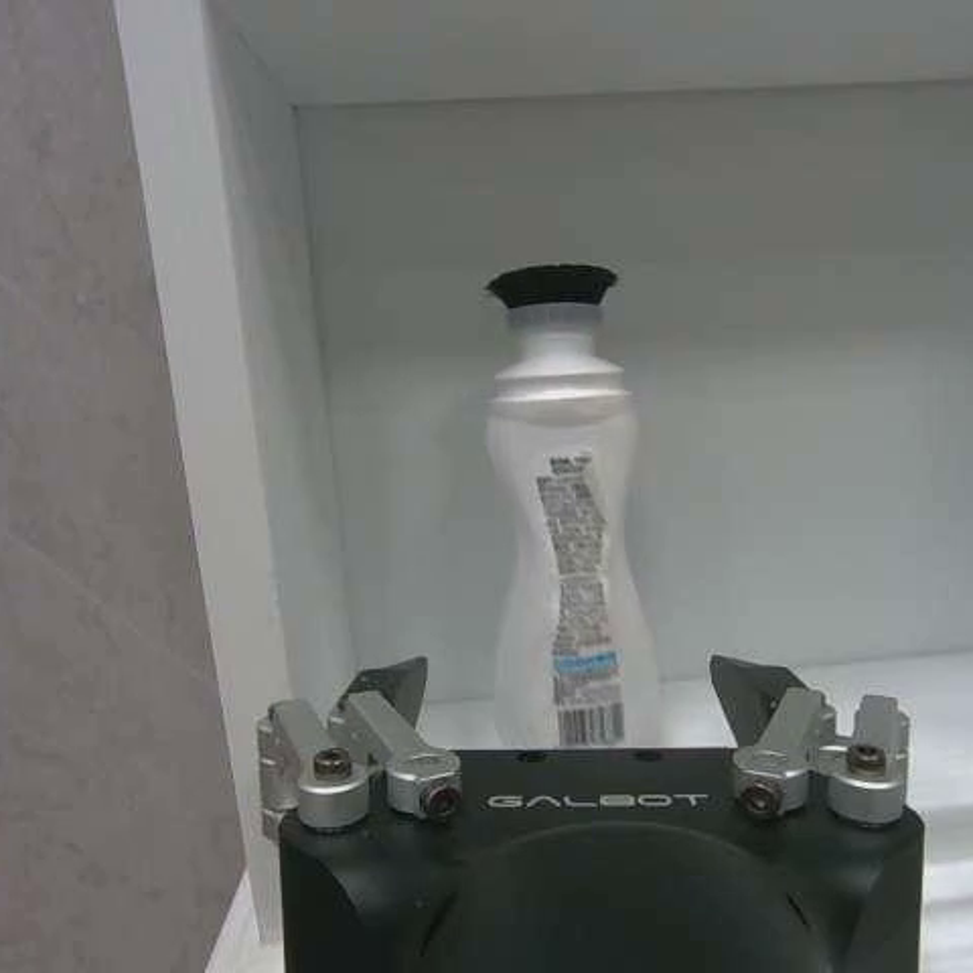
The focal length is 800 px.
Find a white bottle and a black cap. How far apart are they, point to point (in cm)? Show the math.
White bottle: pixel (574, 657), depth ≈ 21.9 cm
Black cap: pixel (552, 282), depth ≈ 21.4 cm
Offset in the image plane ≈ 10.2 cm
Depth offset = 21.9 - 21.4 = 0.5 cm
Total distance = √(offset in the image plane² + depth offset²) = √(10.2² + 0.5²) = 10.2 cm
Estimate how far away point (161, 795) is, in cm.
29.6
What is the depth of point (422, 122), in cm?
25.5
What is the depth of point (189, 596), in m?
0.283
